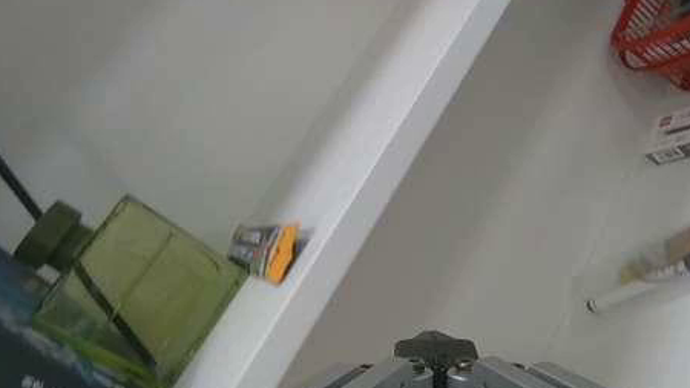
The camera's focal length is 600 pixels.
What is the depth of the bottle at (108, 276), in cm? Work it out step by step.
True size ≈ 12.2 cm
Opposite edges: (34, 228), (203, 339)
Size in the image = √((203 − 34)² + (339 − 228)²) = 202 px
Distance from the camera = focal length × true size / size in the image = 600 × 12.2 / 202 = 36.2 cm
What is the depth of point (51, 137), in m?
0.49
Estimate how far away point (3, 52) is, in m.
0.48
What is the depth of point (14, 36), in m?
0.48
